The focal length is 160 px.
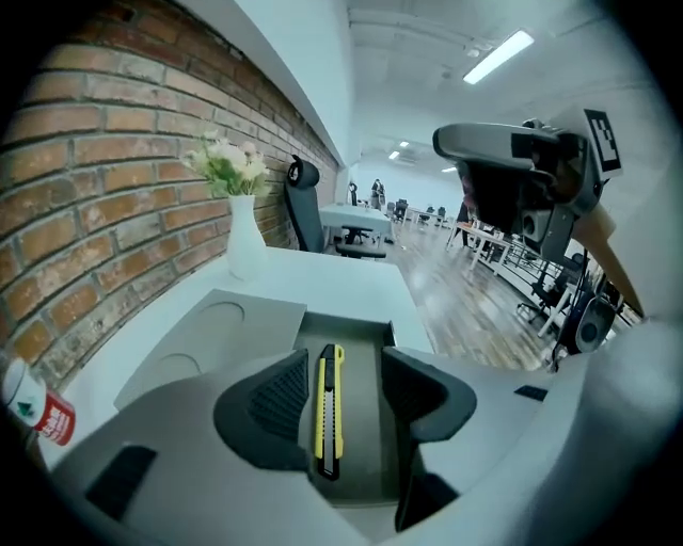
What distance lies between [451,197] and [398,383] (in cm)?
647.6

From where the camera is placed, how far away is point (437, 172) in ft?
14.427

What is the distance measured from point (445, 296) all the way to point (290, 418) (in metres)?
2.184

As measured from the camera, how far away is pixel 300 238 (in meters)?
0.784

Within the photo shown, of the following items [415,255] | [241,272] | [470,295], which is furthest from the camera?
[415,255]

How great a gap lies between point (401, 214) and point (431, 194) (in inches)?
50.11

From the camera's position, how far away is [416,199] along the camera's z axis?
4950mm

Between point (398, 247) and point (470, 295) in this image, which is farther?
point (398, 247)

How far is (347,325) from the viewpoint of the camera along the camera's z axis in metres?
0.250

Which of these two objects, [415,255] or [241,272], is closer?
[241,272]

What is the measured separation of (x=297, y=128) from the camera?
74.8 centimetres

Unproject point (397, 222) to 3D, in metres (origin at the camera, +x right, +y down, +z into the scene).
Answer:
(1.915, -1.751, 5.303)

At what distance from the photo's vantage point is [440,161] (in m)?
4.211

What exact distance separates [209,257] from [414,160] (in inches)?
235.70

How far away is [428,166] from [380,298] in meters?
5.988

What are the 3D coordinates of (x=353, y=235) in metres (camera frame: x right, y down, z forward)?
(0.088, -0.289, 1.216)

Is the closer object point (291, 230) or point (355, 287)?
point (355, 287)

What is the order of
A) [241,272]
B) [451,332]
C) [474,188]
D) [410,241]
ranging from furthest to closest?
1. [410,241]
2. [451,332]
3. [241,272]
4. [474,188]

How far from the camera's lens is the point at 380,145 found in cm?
421.4

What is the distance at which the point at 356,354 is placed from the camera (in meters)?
0.226

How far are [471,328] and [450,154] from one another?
185.6cm

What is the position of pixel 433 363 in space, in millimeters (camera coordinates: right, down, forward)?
(43, 43, 64)

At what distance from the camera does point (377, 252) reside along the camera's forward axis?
70.7cm
